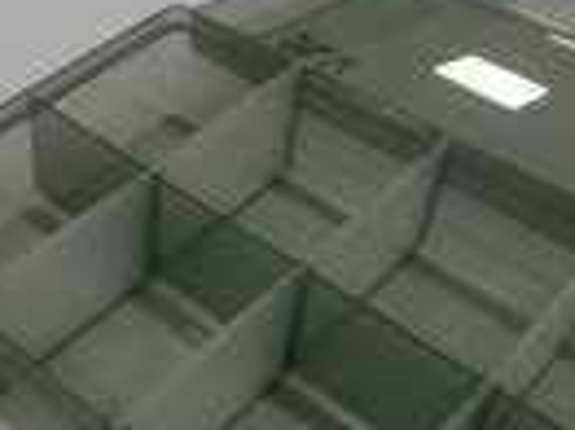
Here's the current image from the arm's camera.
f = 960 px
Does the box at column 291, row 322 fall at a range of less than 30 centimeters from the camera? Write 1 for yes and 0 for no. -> 1
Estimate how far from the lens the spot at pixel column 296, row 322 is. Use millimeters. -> Roughly 237 millimeters from the viewpoint.
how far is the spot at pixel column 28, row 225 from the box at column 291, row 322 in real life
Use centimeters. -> Best guess: 9.1 centimeters.
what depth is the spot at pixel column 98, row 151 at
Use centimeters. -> It's 25.4 centimeters away.
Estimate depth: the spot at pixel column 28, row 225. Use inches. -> 11.0 inches from the camera.
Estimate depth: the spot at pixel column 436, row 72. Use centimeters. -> Around 35.8 centimeters.
